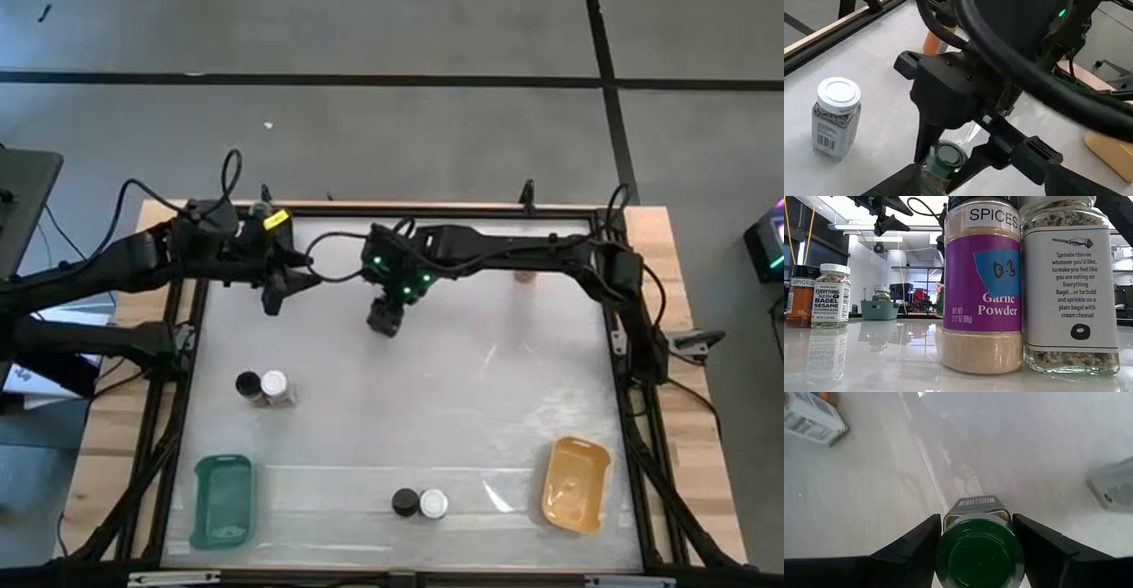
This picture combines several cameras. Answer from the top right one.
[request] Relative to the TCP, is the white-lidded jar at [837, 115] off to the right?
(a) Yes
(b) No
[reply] b
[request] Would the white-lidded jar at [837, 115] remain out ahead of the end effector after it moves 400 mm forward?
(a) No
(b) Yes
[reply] a
